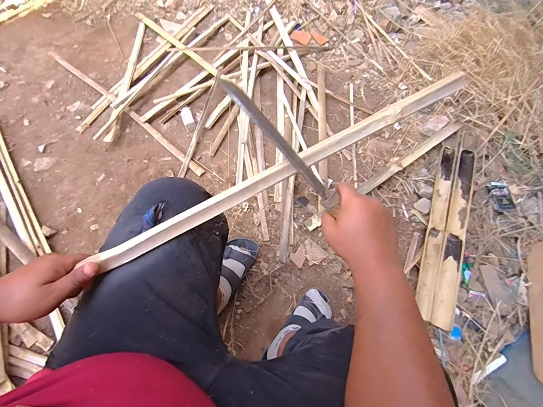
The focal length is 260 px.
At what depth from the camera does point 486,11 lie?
3.623 ft

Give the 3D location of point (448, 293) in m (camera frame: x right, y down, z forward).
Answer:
(0.527, 0.269, 0.763)

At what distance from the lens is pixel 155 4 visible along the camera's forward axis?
1.325 meters

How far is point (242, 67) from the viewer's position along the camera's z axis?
1118 mm

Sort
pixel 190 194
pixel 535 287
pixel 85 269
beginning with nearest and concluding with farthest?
pixel 85 269
pixel 190 194
pixel 535 287

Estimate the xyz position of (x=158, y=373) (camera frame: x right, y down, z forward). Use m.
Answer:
(-0.135, 0.204, 0.307)

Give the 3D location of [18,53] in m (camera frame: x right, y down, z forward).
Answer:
(-1.170, -0.694, 1.188)

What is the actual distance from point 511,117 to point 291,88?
0.916 m

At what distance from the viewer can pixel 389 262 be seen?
0.990 ft

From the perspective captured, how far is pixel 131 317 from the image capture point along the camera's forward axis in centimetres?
36.6

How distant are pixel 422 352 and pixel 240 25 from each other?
1.502m

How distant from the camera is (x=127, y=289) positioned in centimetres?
36.8

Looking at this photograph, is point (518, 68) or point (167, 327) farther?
point (518, 68)

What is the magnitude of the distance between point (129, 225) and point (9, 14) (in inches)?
68.90

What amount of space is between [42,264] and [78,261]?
0.123 feet

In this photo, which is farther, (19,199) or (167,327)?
(19,199)

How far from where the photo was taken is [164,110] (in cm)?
102.3

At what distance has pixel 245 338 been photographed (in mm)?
734

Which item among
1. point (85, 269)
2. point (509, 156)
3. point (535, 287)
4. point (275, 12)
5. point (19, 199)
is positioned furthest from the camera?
point (275, 12)

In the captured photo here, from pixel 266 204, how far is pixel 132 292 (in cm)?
55.2

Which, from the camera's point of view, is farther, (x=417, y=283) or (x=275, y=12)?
(x=275, y=12)

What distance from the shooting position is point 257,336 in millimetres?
742

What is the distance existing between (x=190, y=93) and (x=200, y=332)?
97.2 cm
